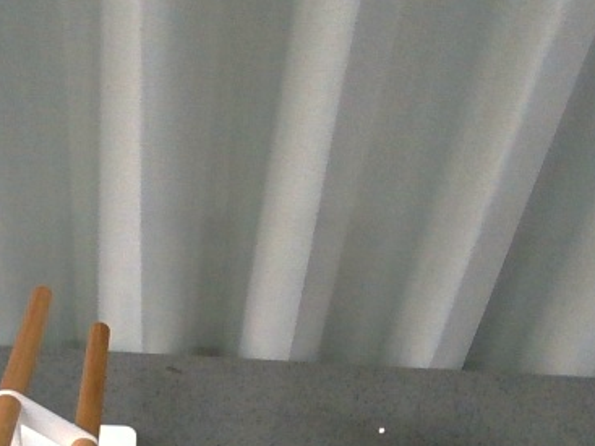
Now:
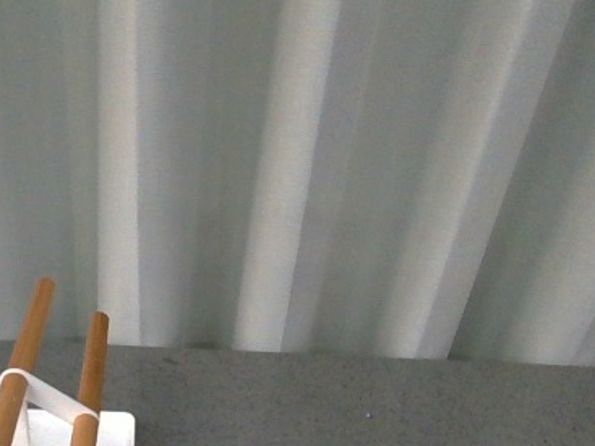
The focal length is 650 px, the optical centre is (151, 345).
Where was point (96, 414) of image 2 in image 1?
[94, 437]
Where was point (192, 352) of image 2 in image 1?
[196, 360]
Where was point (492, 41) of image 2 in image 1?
[521, 36]
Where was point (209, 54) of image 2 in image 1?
[219, 47]
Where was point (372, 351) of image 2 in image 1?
[384, 359]
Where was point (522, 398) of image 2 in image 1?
[542, 412]
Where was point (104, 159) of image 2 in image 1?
[106, 158]
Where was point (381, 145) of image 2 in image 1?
[399, 145]
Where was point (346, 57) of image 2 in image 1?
[365, 52]
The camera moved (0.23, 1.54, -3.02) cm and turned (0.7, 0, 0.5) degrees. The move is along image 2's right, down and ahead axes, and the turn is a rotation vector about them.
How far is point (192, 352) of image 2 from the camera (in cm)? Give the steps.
Match in image 1: (196, 360)
Lens distortion: small
Corrected for the turn = (196, 360) rotated by (-0.7, 0, -0.5) degrees = (196, 368)
Shift in y = 368 - 352 = 16 px
Pixels from centre = 368 - 345 = 23 px
Depth = (focal length · move down - pixels from centre · move ahead) / shift = (650 · 1.54 - 23 · (-3.02)) / 16 = (1001 - (-69.46)) / 16 = 1070.46 / 16 = 66.9 cm
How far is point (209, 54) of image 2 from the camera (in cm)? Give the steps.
Match in image 1: (219, 47)
Lens distortion: small
Corrected for the turn = (219, 47) rotated by (-0.7, 0, -0.5) degrees = (216, 56)
Shift in x = 216 - 209 = 7 px, too small to triangulate
Estimated depth ≈ 53.2 cm
